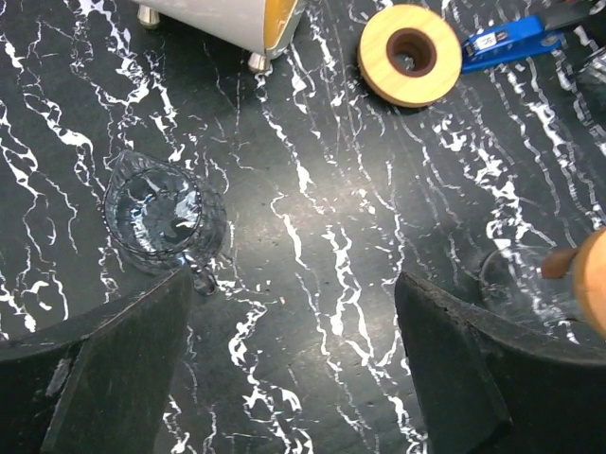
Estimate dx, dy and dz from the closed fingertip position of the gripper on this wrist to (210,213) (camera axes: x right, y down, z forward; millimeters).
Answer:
(-87, -36, 236)

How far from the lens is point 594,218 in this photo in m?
0.456

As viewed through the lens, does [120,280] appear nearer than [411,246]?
Yes

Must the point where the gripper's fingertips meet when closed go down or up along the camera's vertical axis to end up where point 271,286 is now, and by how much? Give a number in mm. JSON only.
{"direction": "down", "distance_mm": 40}

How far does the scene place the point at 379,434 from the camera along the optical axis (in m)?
0.387

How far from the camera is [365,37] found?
0.411 meters

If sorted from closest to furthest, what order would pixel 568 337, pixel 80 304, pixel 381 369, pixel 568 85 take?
pixel 80 304, pixel 381 369, pixel 568 337, pixel 568 85

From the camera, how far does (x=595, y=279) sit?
0.281m

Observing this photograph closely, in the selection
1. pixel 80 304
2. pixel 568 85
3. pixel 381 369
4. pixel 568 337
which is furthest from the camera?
pixel 568 85

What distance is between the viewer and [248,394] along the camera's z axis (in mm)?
373

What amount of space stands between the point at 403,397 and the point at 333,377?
8.1cm

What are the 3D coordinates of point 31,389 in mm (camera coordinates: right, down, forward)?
(-42, 25, 58)

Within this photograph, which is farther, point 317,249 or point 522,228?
point 522,228

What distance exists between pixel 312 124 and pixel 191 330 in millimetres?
256

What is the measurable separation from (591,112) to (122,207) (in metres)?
0.581

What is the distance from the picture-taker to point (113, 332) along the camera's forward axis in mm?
85

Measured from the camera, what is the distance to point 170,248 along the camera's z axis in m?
0.376

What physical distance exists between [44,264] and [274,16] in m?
0.313

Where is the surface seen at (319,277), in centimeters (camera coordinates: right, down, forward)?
(2.5, 5.1, 39.8)

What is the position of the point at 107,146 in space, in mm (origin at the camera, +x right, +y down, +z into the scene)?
(-196, -87, 382)

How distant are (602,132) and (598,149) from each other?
24mm

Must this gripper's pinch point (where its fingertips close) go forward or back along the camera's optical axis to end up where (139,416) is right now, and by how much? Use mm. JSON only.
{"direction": "back", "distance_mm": 54}

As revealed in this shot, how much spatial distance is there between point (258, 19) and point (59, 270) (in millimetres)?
297

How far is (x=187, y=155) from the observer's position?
0.393 meters

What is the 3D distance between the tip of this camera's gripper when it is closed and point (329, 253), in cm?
25.6

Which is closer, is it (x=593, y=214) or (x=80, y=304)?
(x=80, y=304)

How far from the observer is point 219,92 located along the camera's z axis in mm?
406
